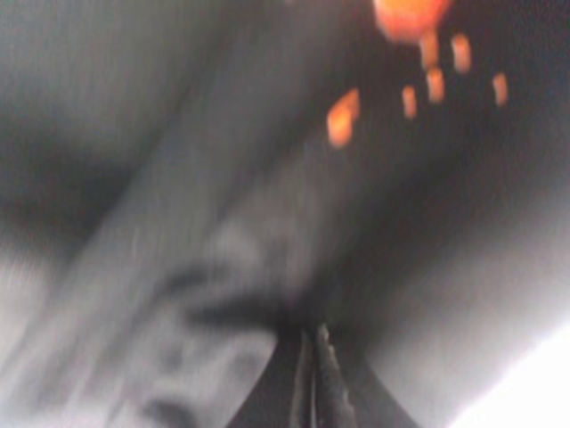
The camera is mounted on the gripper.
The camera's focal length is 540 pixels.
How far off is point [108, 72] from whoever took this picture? Looks like 3.8 inches.
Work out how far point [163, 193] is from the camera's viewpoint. I'd estimate 4.2 inches.
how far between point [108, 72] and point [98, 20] It's about 0.3 inches.
